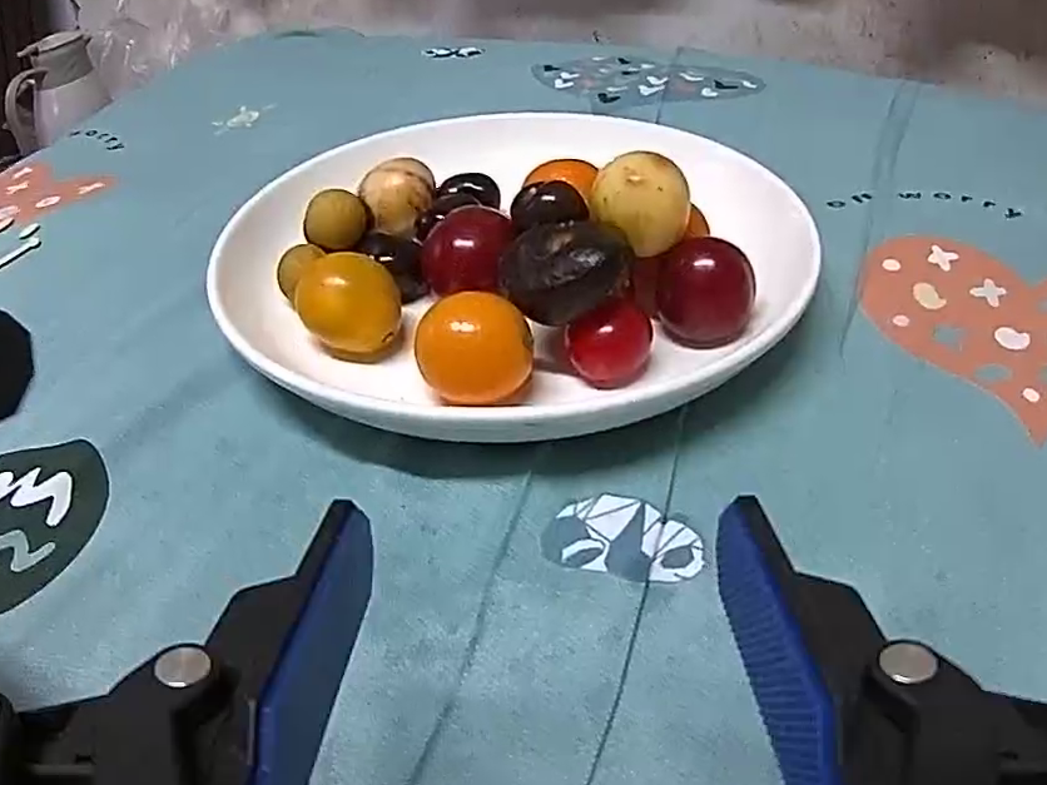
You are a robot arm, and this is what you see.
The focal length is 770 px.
(1) Would a line sliding down from the top of the photo reach the white jug before the large dark wrinkled fruit at (556,274)?
Solution: Yes
(2) To slide the large dark wrinkled fruit at (556,274) away from the white jug, which way should I push it, left or right, from the camera's view?
Solution: Right
(3) Suppose a laser rangefinder on the camera measures both. Which reflection returns sooner, the white jug or the large dark wrinkled fruit at (556,274)?
Solution: The large dark wrinkled fruit
(4) The white jug would linger in the frame longest under a pan in which direction, left or right?
Solution: Left
(5) If the white jug and the large dark wrinkled fruit at (556,274) swapped places, would the white jug end up farther from the camera than it is now?
Solution: No
